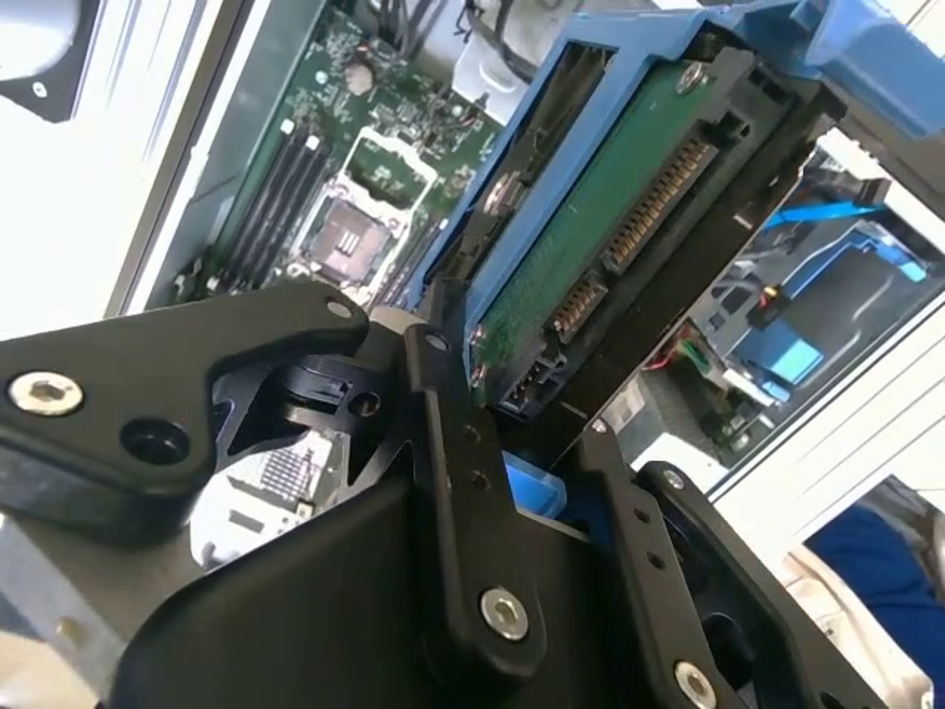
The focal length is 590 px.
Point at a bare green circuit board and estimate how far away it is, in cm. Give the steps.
Pixel: (644, 139)
Edges: (487, 372), (677, 92)
Size in the image = √((677 - 487)² + (372 - 92)²) = 338 px
True size ≈ 6.3 cm
Depth = focal length × true size / size in the image = 590 × 6.3 / 338 = 11.0 cm
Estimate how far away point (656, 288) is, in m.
0.103
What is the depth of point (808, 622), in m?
0.092
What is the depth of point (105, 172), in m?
0.494
